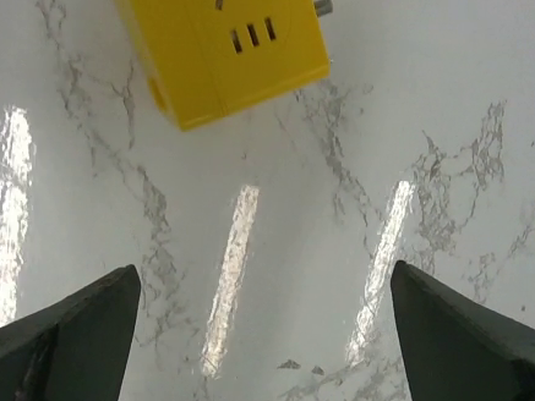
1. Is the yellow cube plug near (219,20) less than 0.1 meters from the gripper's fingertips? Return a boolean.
true
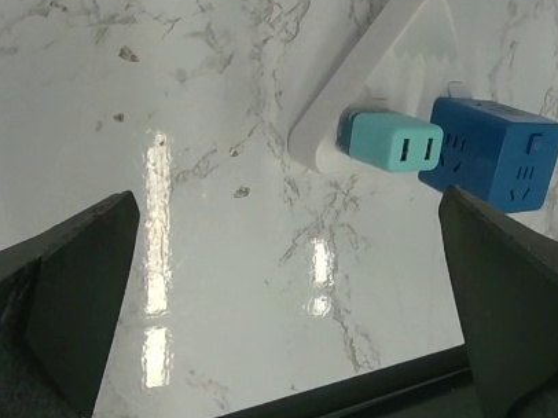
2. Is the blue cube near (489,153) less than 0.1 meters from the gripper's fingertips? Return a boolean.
false
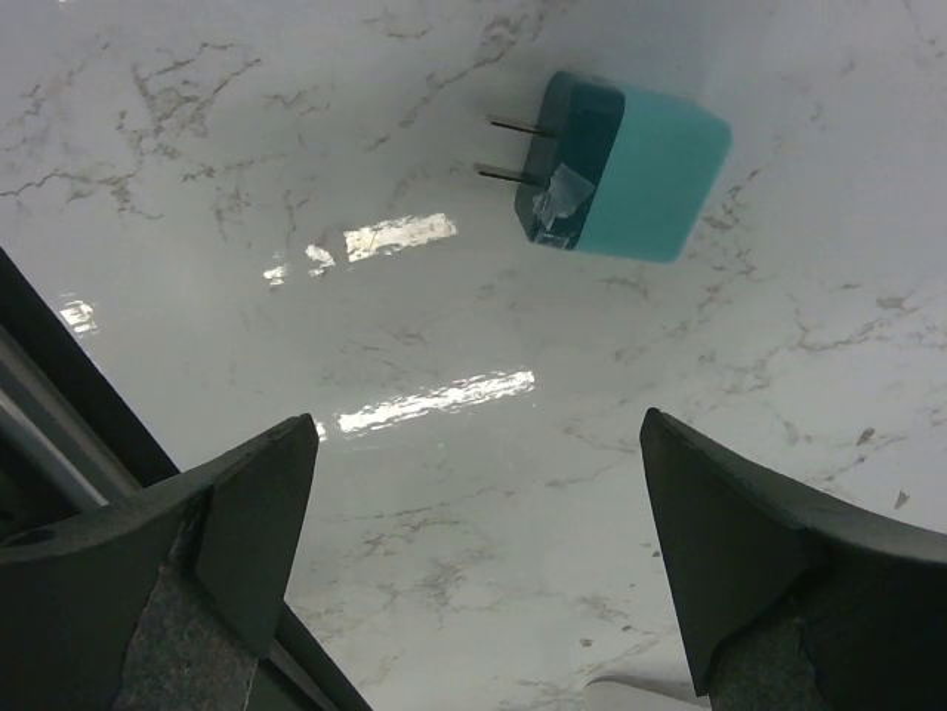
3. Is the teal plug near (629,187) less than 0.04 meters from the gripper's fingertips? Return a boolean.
false
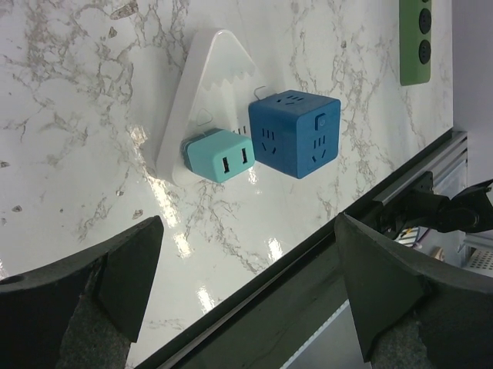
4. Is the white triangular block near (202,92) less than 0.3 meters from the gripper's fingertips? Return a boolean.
true
